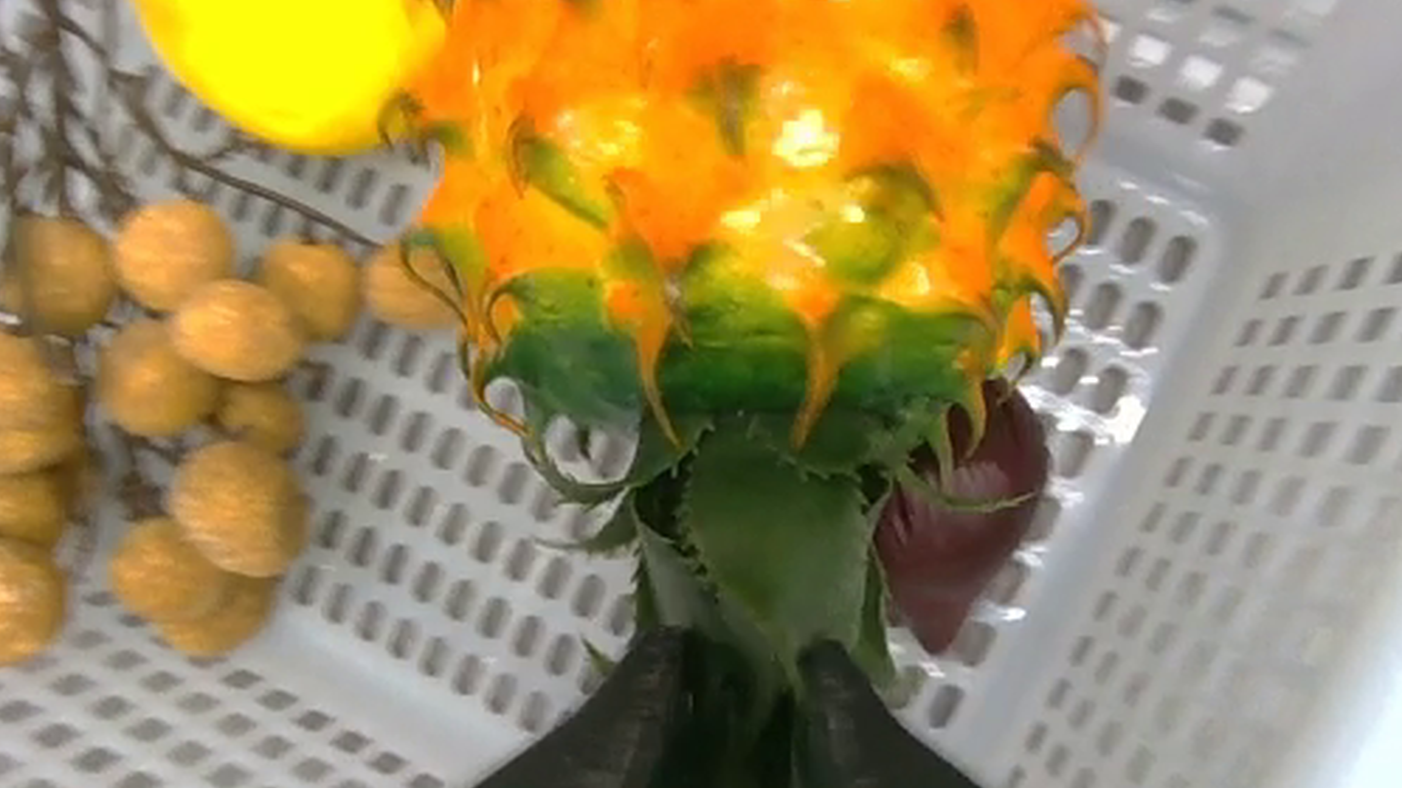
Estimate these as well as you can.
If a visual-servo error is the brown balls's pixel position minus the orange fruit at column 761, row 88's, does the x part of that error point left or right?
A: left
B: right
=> A
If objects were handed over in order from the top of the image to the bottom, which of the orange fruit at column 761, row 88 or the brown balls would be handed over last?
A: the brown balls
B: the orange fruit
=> A
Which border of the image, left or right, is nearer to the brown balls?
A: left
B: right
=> A
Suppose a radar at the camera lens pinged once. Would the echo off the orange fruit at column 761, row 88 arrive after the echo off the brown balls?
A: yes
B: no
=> B
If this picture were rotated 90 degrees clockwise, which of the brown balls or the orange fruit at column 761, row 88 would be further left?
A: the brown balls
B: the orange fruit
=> A
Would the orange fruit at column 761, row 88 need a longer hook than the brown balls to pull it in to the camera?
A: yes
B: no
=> B
